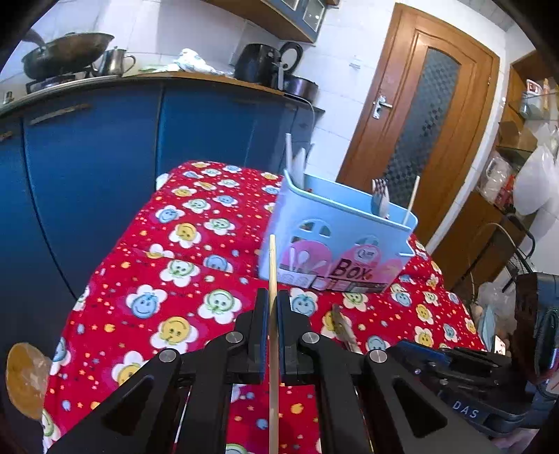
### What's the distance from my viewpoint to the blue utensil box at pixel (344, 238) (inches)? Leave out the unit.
8.1

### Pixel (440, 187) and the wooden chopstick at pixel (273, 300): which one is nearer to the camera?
wooden chopstick at pixel (273, 300)

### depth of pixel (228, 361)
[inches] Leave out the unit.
2.5

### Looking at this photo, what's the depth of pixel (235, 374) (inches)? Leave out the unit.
2.5

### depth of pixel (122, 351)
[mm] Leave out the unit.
126

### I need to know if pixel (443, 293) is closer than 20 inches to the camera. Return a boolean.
true

